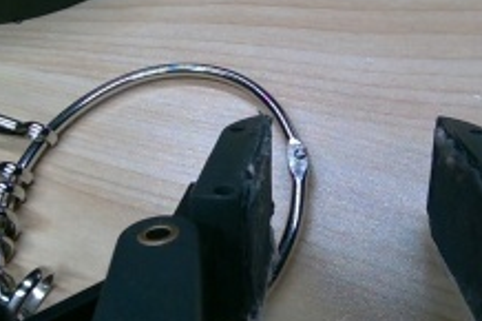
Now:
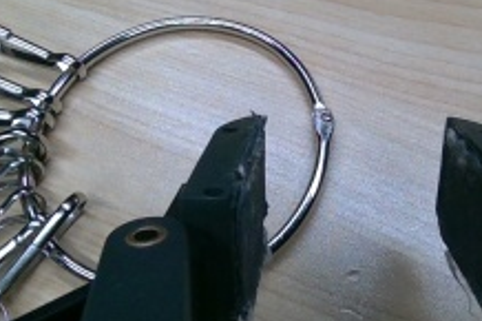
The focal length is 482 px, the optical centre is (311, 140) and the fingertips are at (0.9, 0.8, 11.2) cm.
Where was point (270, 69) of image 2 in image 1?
[243, 109]
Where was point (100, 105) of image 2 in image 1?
[72, 169]
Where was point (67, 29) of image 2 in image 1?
[40, 96]
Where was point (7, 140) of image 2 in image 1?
out of view
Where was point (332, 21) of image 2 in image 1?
[306, 48]
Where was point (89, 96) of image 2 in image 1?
[60, 161]
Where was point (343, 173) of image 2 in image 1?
[325, 213]
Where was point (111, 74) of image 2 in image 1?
[83, 135]
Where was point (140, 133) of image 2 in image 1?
[112, 195]
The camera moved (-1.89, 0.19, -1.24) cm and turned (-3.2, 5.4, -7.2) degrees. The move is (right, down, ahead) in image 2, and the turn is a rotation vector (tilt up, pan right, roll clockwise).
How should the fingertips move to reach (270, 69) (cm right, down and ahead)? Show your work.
In image 1: (243, 109)
Lens distortion: small
With the camera's turn undone = (243, 109) rotated by (3.2, -5.4, 7.2) degrees = (202, 70)
Parallax in x = 202 - 270 = -68 px
Pixels from centre = 202 - 311 = -109 px
Depth = (focal length · move right - pixels from centre · move ahead) / parallax = (482 · (-1.89) - (-109) · (-1.24)) / (-68) = (-910.98 - 135.16) / (-68) = -1046.14 / (-68) = 15.4 cm
Right of the camera = (x - centre x) · depth / focal length = (270 - 311) · 15.4 / 482 = -1.3 cm
Down from the camera = (y - centre y) · depth / focal length = (69 - 140) · 15.4 / 482 = -2.3 cm
Offset = (right, down, depth) - fingertips = (-1.3, -2.3, 15.4) - (0.9, 0.8, 11.2) = (-2.2, -3.1, 4.2) cm
Would the fingertips close on that exact spot? no
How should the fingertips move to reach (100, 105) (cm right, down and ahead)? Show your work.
In image 1: (72, 169)
Lens distortion: small
With the camera's turn undone = (72, 169) rotated by (3.2, -5.4, 7.2) degrees = (12, 108)
Parallax in x = 12 - 100 = -88 px
Pixels from centre = 12 - 311 = -299 px
Depth = (focal length · move right - pixels from centre · move ahead) / parallax = (482 · (-1.89) - (-299) · (-1.24)) / (-88) = (-910.98 - 370.76) / (-88) = -1281.74 / (-88) = 14.6 cm
Right of the camera = (x - centre x) · depth / focal length = (100 - 311) · 14.6 / 482 = -6.4 cm
Down from the camera = (y - centre y) · depth / focal length = (105 - 140) · 14.6 / 482 = -1.1 cm
Offset = (right, down, depth) - fingertips = (-6.4, -1.1, 14.6) - (0.9, 0.8, 11.2) = (-7.3, -1.9, 3.4) cm
Would the fingertips close on that exact spot? no
